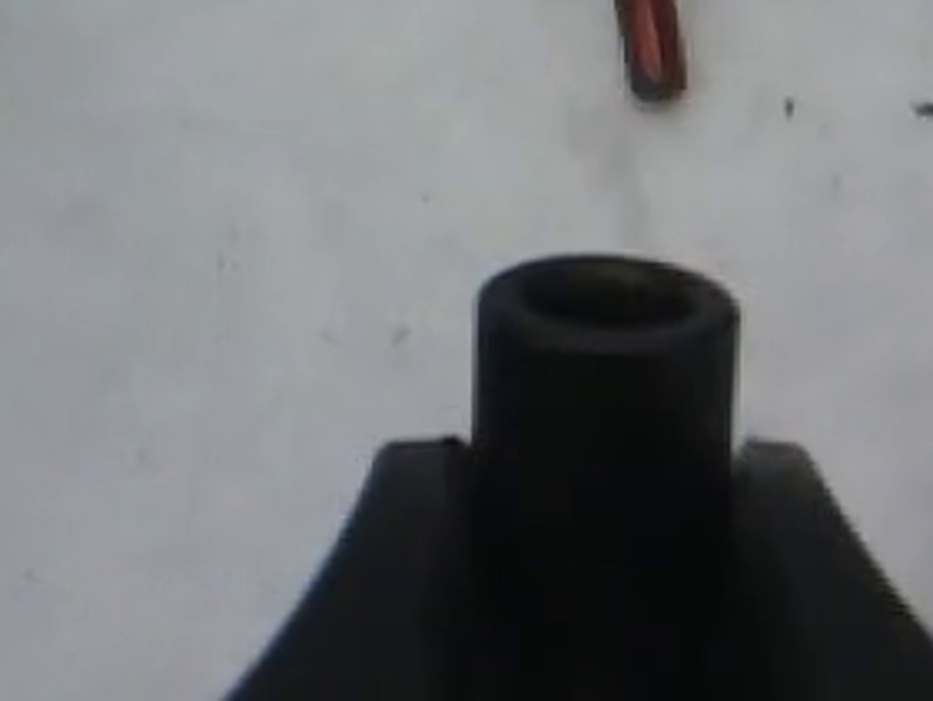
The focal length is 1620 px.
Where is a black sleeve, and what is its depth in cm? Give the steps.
Position in the image: (605, 430)
Endpoints: (470, 531), (729, 542)
Apparent size = sqrt((729 - 470)^2 + (542 - 531)^2) = 259 px
Real size ≈ 1.8 cm
Depth = focal length * real size / apparent size = 1620 * 1.8 / 259 = 11.3 cm
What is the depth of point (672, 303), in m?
0.12
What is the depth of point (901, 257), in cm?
25.2
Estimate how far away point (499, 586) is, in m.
0.11
